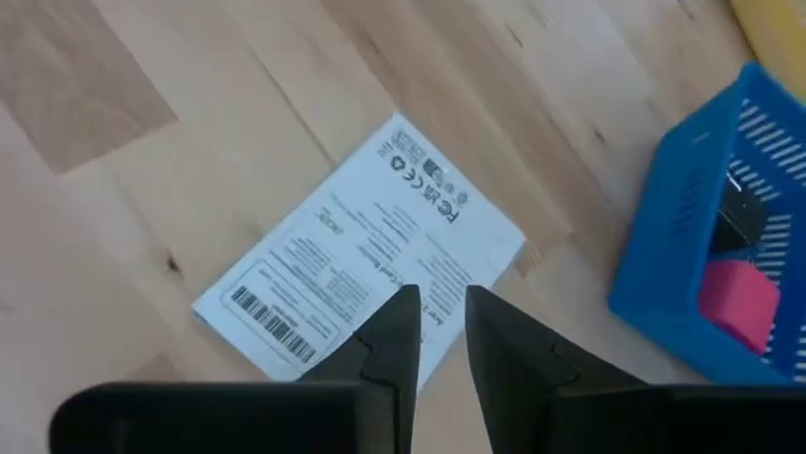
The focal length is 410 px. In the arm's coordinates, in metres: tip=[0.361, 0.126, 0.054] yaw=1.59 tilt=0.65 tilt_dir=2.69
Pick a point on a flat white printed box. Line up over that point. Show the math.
Flat white printed box: pixel (359, 257)
Going straight down, the gripper lands at: (375, 305)
Offset right in the picture ~ -0.012 m
Offset up in the picture ~ 0.017 m
Picture right, in the arm's axes = (cos(yaw), sin(yaw)) = (cos(1.59), sin(1.59)) = (-0.019, 1.000)
Picture up, in the arm's axes = (-sin(yaw), cos(yaw)) = (-1.000, -0.019)
Move = offset right * picture right + offset up * picture up = -0.012 * (-0.019, 1.000) + 0.017 * (-1.000, -0.019) = (-0.017, -0.012) m
Target = tip + move = (0.361, 0.126) + (-0.017, -0.012) = (0.344, 0.114) m
Length of the move = sqrt((-0.017)**2 + (-0.012)**2) = 0.021 m
Lined up before the move (within 0.02 m)? 0.021 >= 0.02, so no
